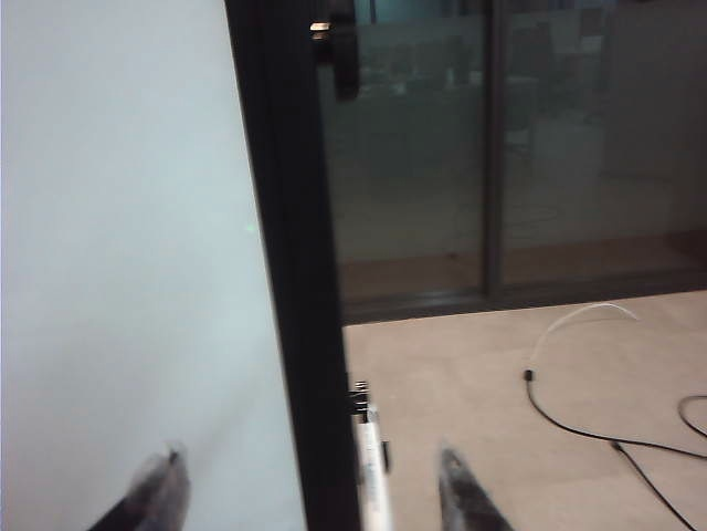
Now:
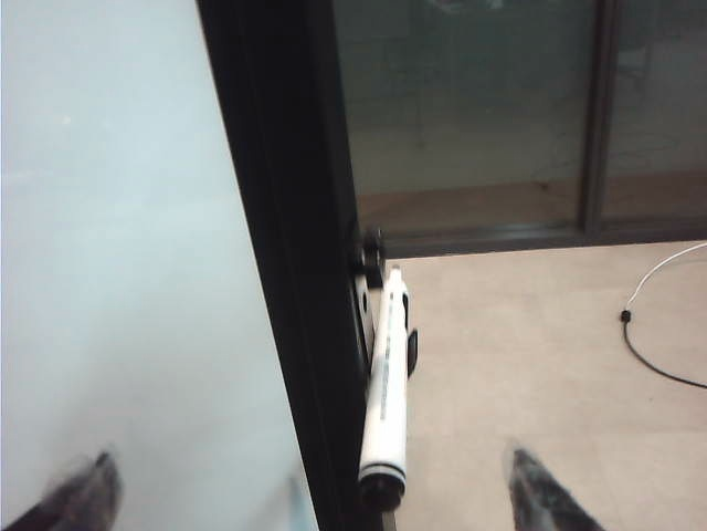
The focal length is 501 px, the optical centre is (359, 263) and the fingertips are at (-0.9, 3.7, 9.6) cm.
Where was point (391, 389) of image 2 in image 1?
[378, 488]
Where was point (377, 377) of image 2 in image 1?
[366, 481]
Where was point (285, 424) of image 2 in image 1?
[294, 515]
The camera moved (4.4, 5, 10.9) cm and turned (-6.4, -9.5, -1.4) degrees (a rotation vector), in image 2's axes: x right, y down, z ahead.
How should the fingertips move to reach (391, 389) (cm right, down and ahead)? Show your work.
In image 1: (378, 488)
Lens distortion: small
With the camera's turn undone = (378, 488) rotated by (6.4, 9.5, 1.4) degrees = (455, 429)
Shift in x = 455 − 391 = 64 px
Pixels from centre = 455 − 359 = 96 px
Depth = (focal length × move right − pixels from centre × move ahead) / shift = (501 × 4.4 − 96 × 10.9) / 64 = (2204.4 − 1046.4) / 64 = 1158 / 64 = 18.1 cm
Right of the camera = (x − centre x) × depth / focal length = (391 − 359) × 18.1 / 501 = 1.2 cm
Down from the camera = (y − centre y) × depth / focal length = (389 − 263) × 18.1 / 501 = 4.6 cm
From the fingertips = (right, down, depth) − fingertips = (1.2, 4.6, 18.1) − (-0.9, 3.7, 9.6) = (2.1, 0.9, 8.5) cm
Is that point where the fingertips would close? no
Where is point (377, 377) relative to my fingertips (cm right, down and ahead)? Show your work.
In image 1: (366, 481)
Lens distortion: small
With the camera's turn undone = (366, 481) rotated by (6.4, 9.5, 1.4) degrees = (444, 421)
Shift in x = 444 − 377 = 67 px
Pixels from centre = 444 − 359 = 85 px
Depth = (focal length × move right − pixels from centre × move ahead) / shift = (501 × 4.4 − 85 × 10.9) / 67 = (2204.4 − 926.5) / 67 = 1277.9 / 67 = 19.1 cm
Right of the camera = (x − centre x) × depth / focal length = (377 − 359) × 19.1 / 501 = 0.7 cm
Down from the camera = (y − centre y) × depth / focal length = (377 − 263) × 19.1 / 501 = 4.3 cm
From the fingertips = (right, down, depth) − fingertips = (0.7, 4.3, 19.1) − (-0.9, 3.7, 9.6) = (1.6, 0.6, 9.5) cm
Is that point where the fingertips would close? no
